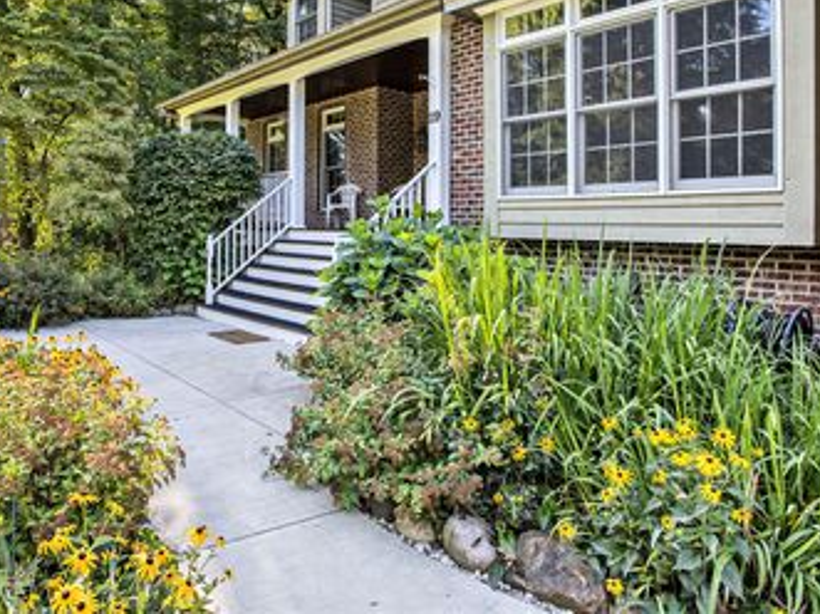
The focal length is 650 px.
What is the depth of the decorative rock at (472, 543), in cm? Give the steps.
Opposite edges: (442, 545), (495, 545)
Actual size ≈ 25.6 cm
Size in pixels = 495 - 442 = 53 px
Depth = focal length · actual size / size in pixels = 650 · 25.6 / 53 = 314.0 cm
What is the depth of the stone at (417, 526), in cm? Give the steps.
Opposite edges: (394, 518), (436, 539)
Actual size ≈ 23.8 cm
Size in pixels = √((436 - 394)² + (539 - 518)²) = 47 px
Depth = focal length · actual size / size in pixels = 650 · 23.8 / 47 = 329.1 cm
